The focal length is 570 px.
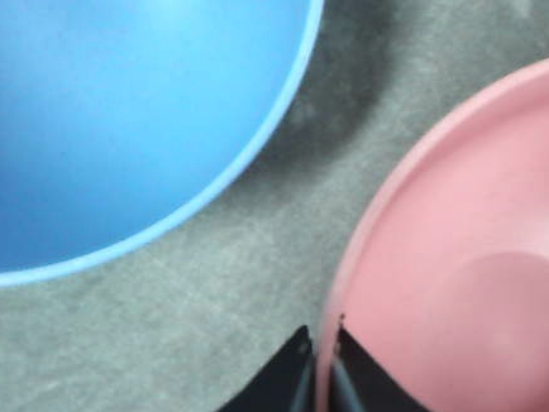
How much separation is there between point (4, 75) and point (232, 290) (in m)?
0.095

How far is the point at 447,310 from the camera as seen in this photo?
17.7cm

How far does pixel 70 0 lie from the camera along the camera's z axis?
19.1 cm

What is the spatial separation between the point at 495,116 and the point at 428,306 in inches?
2.63

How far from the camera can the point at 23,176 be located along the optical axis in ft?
0.523

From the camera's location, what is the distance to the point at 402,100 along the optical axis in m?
0.197

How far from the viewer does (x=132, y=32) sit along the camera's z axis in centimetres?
19.1

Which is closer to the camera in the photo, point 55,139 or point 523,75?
point 523,75

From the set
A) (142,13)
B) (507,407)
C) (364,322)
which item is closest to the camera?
(364,322)

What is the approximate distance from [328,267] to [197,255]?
0.044 metres

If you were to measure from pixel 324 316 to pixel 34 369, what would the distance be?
0.118m

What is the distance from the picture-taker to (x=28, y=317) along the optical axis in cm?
19.0

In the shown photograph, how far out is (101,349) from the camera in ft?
0.618

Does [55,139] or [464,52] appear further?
[464,52]

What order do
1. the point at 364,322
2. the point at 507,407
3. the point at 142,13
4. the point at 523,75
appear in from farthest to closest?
the point at 142,13
the point at 507,407
the point at 364,322
the point at 523,75

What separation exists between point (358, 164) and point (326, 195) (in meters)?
0.015

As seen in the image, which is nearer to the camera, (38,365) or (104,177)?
(104,177)

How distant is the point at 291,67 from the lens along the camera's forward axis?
0.126m

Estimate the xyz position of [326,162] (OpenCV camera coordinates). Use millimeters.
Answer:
(18, -15, 195)

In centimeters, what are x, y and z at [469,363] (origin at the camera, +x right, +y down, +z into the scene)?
(6.2, 5.0, 17.4)

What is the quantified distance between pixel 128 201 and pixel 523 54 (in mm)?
145

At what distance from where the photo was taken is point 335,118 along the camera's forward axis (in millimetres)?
196

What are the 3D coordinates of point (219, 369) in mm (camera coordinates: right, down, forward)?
(-18, 54, 188)
